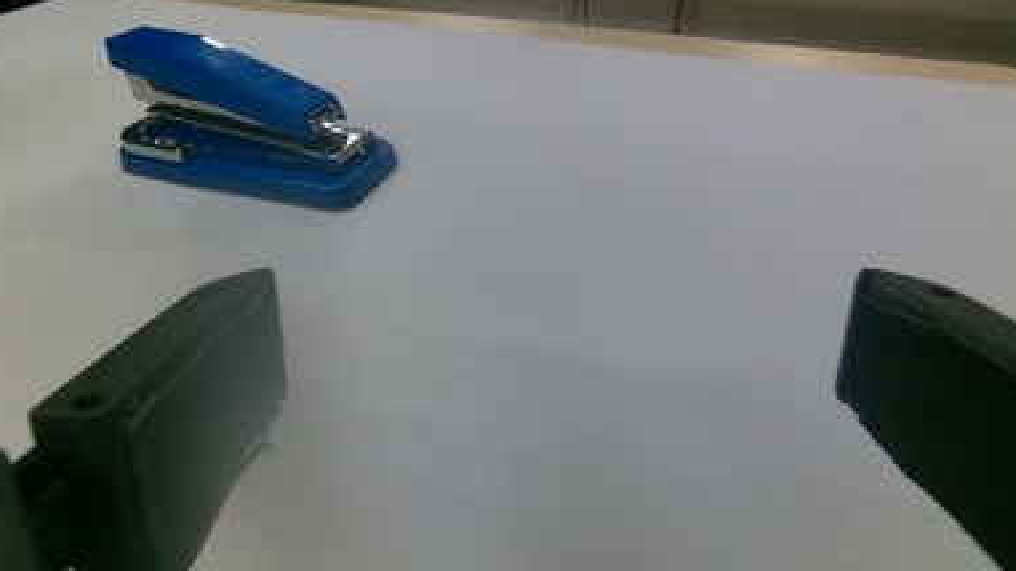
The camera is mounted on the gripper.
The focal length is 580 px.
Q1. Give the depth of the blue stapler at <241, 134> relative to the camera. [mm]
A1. 257mm

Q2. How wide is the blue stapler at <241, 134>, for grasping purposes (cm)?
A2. 5.7cm

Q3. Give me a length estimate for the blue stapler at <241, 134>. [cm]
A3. 12.4cm

